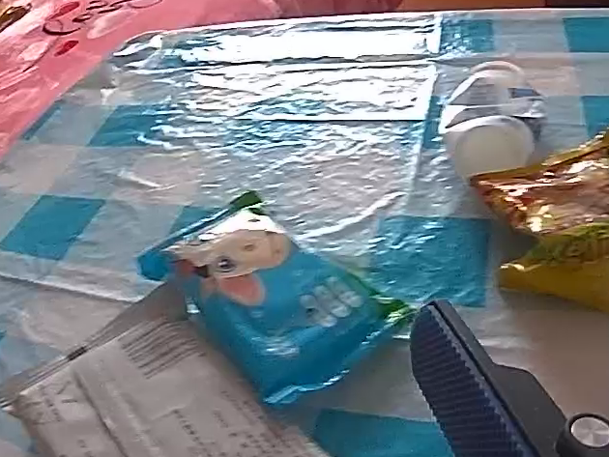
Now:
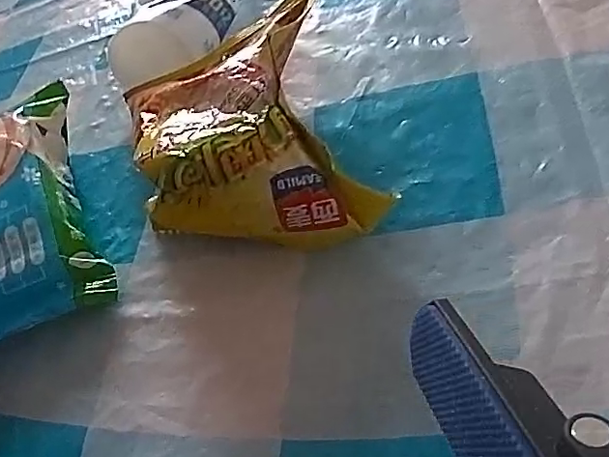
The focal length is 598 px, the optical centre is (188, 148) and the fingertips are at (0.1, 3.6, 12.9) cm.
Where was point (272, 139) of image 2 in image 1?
out of view
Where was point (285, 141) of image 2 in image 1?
out of view
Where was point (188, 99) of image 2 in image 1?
[558, 196]
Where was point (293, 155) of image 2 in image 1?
out of view
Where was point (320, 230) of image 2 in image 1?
out of view
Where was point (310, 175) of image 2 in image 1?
out of view
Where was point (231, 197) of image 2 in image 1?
[597, 270]
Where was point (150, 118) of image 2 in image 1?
[523, 203]
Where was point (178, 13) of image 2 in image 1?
[514, 125]
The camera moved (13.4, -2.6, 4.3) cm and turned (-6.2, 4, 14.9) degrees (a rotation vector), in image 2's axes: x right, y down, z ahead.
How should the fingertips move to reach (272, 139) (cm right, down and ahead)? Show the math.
Match in image 1: out of view, so can't triangulate
Depth ≈ 15.0 cm
Right of the camera = (x - centre x) * depth / focal length = (272 - 188) * 15.0 / 598 = 2.1 cm
Down from the camera = (y - centre y) * depth / focal length = (139 - 148) * 15.0 / 598 = -0.2 cm
Offset = (right, down, depth) - fingertips = (2.1, -0.2, 15.0) - (0.1, 3.6, 12.9) = (2.0, -3.8, 2.1) cm
If I closed now, would that point be between the fingertips? no
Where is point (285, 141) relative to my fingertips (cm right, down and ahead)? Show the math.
Match in image 1: out of view, so can't triangulate
Depth ≈ 14.9 cm
Right of the camera = (x - centre x) * depth / focal length = (285 - 188) * 14.9 / 598 = 2.4 cm
Down from the camera = (y - centre y) * depth / focal length = (141 - 148) * 14.9 / 598 = -0.2 cm
Offset = (right, down, depth) - fingertips = (2.4, -0.2, 14.9) - (0.1, 3.6, 12.9) = (2.3, -3.8, 2.0) cm
If I closed now, would that point be between the fingertips? no
